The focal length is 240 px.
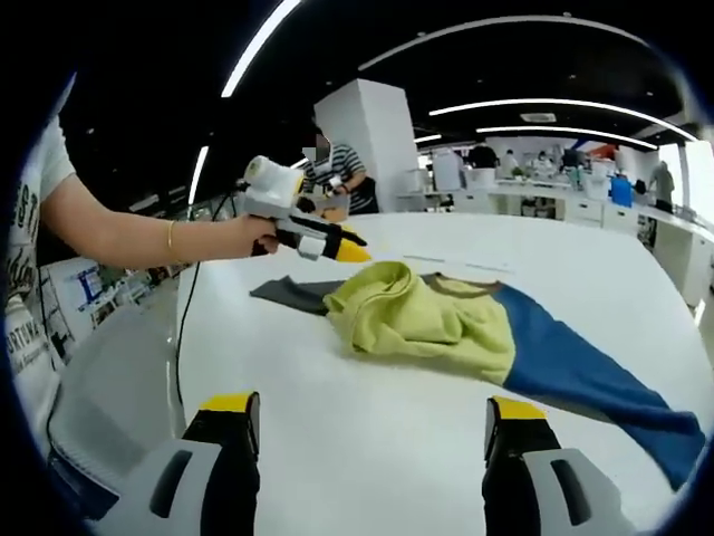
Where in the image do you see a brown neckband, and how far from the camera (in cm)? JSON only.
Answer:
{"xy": [464, 289], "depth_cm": 37.8}

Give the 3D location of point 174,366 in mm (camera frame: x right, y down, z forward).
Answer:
(-378, 156, 326)

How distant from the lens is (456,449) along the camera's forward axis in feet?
0.468

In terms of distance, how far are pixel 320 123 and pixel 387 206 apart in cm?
183.5

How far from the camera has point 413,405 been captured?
19.6cm

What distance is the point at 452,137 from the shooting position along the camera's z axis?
4.954 metres

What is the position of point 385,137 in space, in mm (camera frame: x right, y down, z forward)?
(234, -2008, 2732)

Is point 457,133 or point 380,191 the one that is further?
point 457,133

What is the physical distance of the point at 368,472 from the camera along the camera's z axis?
14.3cm

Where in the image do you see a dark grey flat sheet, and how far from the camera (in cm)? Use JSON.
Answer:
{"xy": [292, 294], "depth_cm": 51.1}

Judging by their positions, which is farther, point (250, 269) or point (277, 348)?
point (250, 269)

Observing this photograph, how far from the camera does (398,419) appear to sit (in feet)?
0.606

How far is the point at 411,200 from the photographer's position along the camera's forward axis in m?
3.092

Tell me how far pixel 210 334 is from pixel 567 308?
0.662 metres

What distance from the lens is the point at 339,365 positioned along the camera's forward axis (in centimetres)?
27.0

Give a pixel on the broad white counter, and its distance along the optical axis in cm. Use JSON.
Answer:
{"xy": [334, 424], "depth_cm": 19.2}

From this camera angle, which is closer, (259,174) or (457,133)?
(259,174)

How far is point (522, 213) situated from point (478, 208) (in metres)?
2.610

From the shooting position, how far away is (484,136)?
4.615 meters

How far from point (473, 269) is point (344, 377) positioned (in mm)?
351
